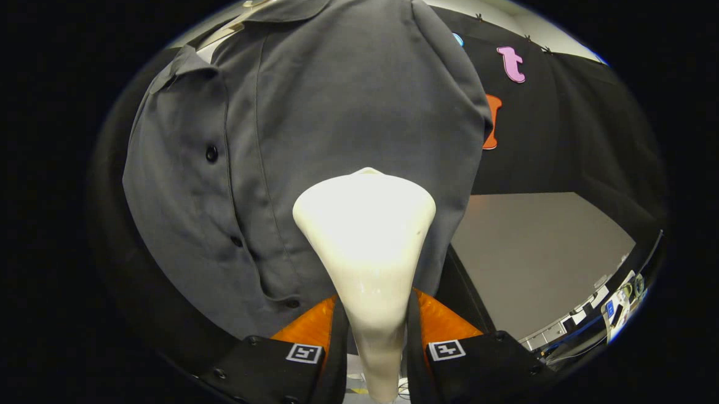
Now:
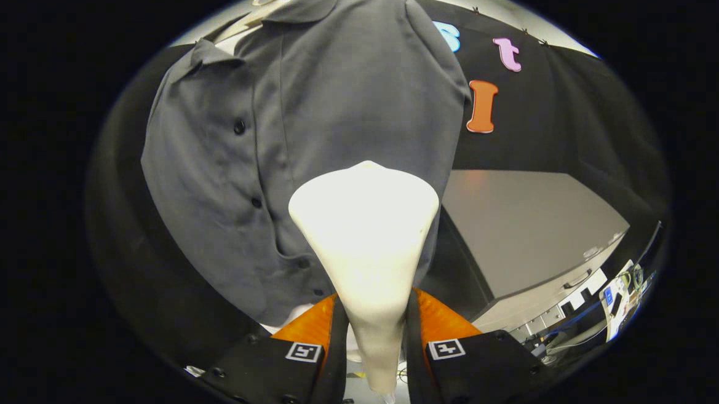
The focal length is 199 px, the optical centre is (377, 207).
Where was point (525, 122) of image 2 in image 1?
[527, 131]
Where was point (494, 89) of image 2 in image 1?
[498, 102]
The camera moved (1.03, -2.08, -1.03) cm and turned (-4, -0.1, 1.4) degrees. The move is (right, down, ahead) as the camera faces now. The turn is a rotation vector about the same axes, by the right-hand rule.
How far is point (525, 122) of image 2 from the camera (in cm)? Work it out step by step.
Match in image 1: (527, 131)
Lens distortion: too large to triangulate
Depth ≈ 80.1 cm
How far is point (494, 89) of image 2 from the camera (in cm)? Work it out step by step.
Match in image 1: (498, 102)
Lens distortion: too large to triangulate
Depth ≈ 70.0 cm
